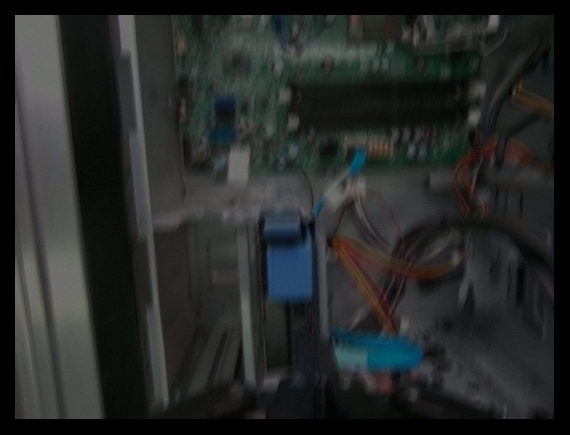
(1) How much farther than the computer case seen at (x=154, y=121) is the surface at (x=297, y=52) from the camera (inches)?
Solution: About 1.6 in further away.
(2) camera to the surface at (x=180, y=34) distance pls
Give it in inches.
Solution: 11.3 in or so.
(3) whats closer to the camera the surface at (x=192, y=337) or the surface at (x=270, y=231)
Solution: It looks like the surface at (x=270, y=231) is nearer.
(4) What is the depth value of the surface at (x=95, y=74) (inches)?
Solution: About 5.8 in from the camera.
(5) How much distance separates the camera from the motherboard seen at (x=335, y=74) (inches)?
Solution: I'd say 11.7 in.
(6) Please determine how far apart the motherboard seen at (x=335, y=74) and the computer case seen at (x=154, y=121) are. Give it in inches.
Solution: I get 5.7 in.
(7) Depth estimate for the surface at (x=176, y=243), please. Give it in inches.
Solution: 11.6 in.
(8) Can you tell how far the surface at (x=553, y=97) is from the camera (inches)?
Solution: Looks like 12.3 in.
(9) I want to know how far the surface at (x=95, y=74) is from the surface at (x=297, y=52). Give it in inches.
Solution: Looks like 7.3 in.
